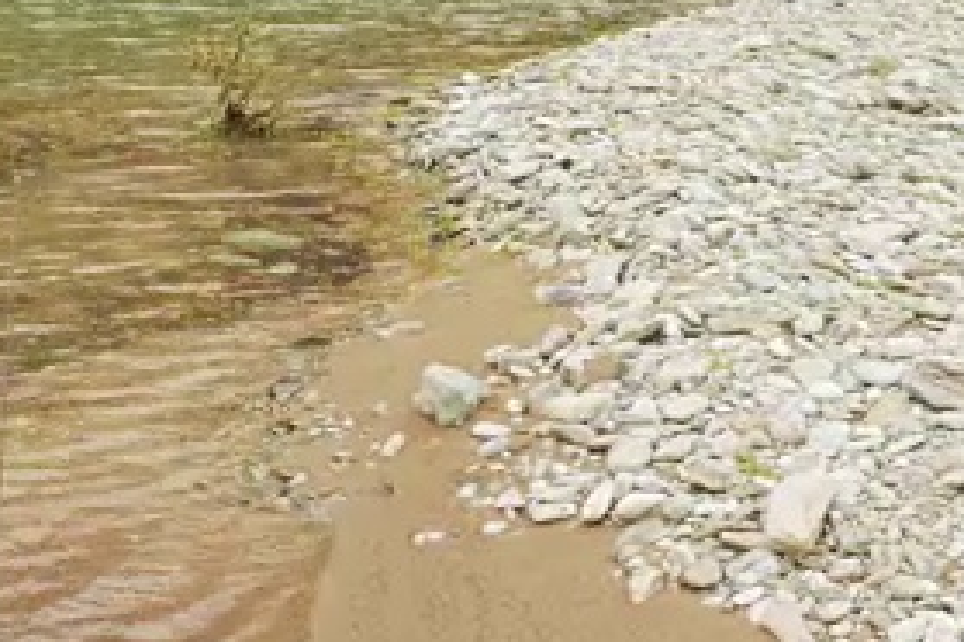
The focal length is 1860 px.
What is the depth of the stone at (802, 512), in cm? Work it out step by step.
Opposite edges: (797, 473), (797, 554)
Actual span ≈ 20.3 cm
Apparent span = 554 - 473 = 81 px
Depth = focal length * actual span / apparent span = 1860 * 20.3 / 81 = 466.1 cm
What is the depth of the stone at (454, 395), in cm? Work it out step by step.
Opposite edges: (413, 394), (486, 394)
Actual span ≈ 23.4 cm
Apparent span = 486 - 413 = 73 px
Depth = focal length * actual span / apparent span = 1860 * 23.4 / 73 = 596.2 cm
